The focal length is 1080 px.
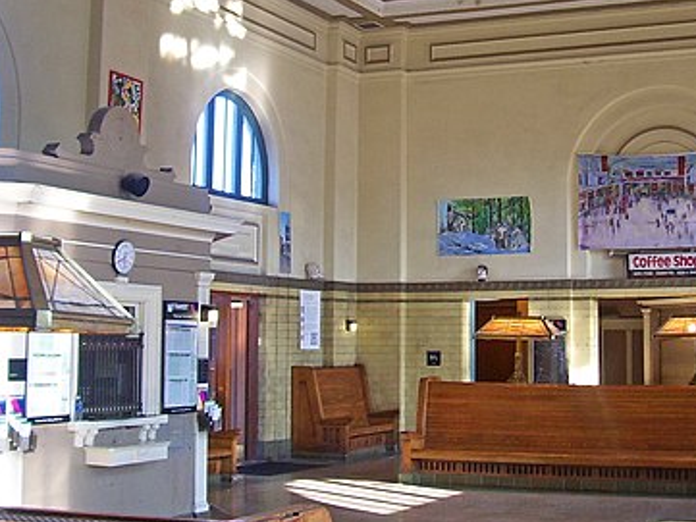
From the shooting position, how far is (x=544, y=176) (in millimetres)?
15432

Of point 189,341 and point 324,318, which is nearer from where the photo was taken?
point 189,341

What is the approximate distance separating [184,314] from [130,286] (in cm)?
76

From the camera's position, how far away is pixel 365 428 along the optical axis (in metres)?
14.8

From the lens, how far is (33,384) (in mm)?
8188

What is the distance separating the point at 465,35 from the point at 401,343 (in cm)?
468

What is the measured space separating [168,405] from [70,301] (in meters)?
5.71

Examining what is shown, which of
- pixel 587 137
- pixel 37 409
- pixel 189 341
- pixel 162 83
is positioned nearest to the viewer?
pixel 37 409

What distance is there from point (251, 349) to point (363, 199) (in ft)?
10.3

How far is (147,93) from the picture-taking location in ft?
41.3

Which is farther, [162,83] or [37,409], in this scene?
[162,83]

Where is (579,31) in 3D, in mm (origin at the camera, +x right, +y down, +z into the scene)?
(3320, -3300, 15355)

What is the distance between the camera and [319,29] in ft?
52.1

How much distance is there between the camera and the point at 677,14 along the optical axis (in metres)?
14.8

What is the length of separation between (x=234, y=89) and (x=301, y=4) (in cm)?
187

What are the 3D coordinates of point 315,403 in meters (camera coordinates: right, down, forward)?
(-0.44, 1.93, 14.73)

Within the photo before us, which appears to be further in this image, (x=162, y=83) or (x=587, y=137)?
(x=587, y=137)

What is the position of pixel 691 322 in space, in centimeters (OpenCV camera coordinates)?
(358, 64, 1104)

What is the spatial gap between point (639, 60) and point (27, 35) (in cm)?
825

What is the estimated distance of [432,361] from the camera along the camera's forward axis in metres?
15.9

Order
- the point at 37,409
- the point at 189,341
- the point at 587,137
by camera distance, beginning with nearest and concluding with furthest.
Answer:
the point at 37,409 < the point at 189,341 < the point at 587,137

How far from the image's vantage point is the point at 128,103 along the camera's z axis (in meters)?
12.1

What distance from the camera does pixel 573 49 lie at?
15360 mm
